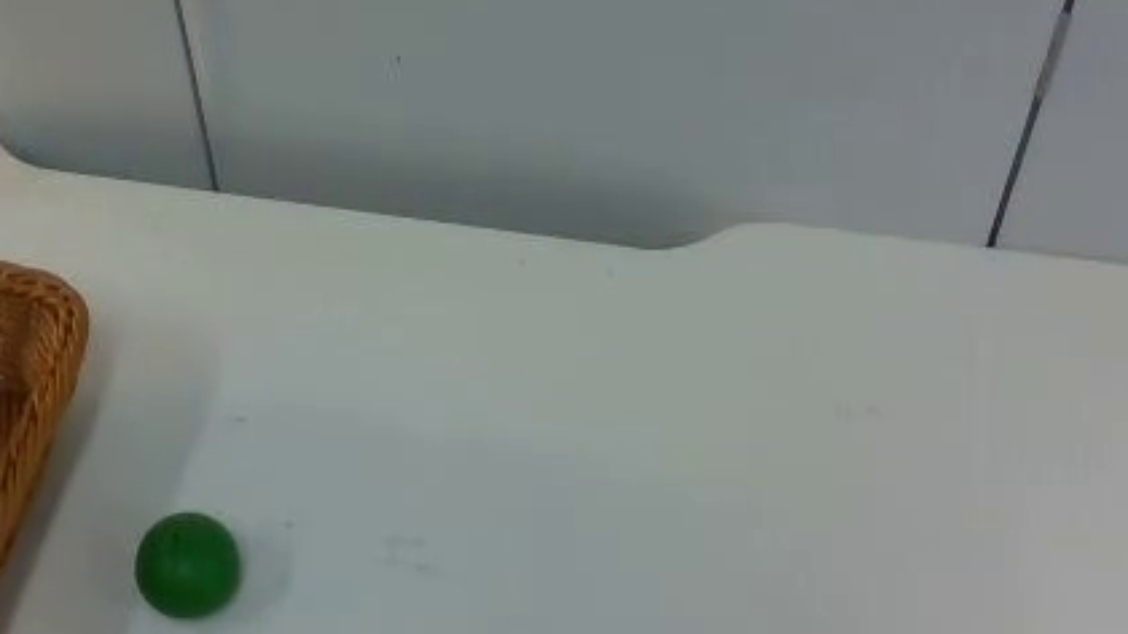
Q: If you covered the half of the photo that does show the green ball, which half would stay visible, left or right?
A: Right.
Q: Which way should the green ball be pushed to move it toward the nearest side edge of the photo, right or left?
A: Left.
